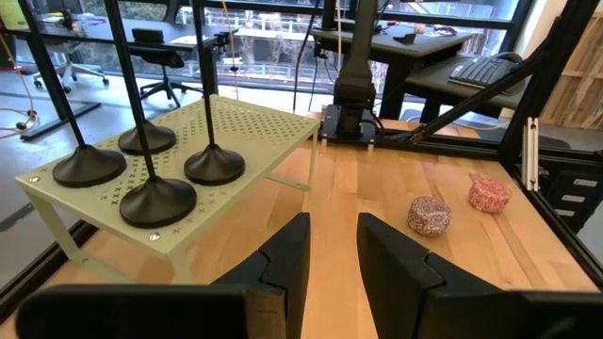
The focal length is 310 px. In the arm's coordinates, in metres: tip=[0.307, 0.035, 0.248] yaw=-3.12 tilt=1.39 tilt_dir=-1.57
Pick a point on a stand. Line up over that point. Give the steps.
Stand: pixel (157, 202)
Going straight down, the gripper lands: below the picture
Offset right in the picture ≈ -0.137 m
Offset up in the picture ≈ 0.141 m
Picture right, in the arm's axes = (cos(yaw), sin(yaw)) = (cos(-3.12), sin(-3.12)) = (-1.000, -0.022)
Picture up, in the arm's axes = (-sin(yaw), cos(yaw)) = (0.022, -1.000)
Move = offset right × picture right + offset up × picture up = -0.137 × (-1.000, -0.022) + 0.141 × (0.022, -1.000) = (0.140, -0.138) m
New position = tip + move = (0.307, 0.035) + (0.140, -0.138) = (0.447, -0.103) m
Length of the move = √(0.140² + (-0.138)²) = 0.197 m
Already lined up (within 0.02 m)? 0.197 ≥ 0.02, so no
